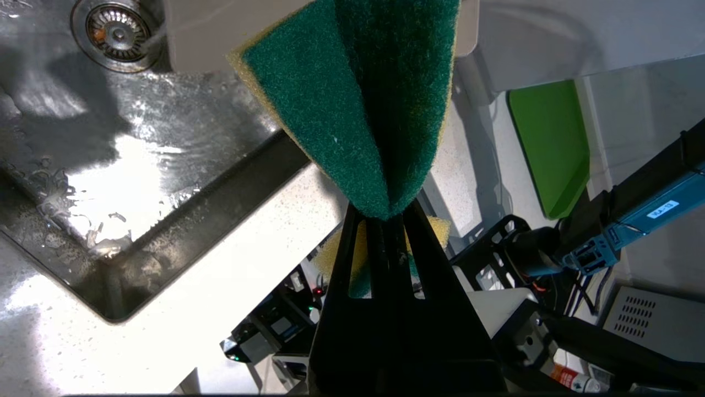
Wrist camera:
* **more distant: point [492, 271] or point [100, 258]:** point [492, 271]
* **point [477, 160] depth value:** 29 inches
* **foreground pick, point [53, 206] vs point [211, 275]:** point [211, 275]
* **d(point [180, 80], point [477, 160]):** 23 inches
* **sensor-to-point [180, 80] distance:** 23 inches
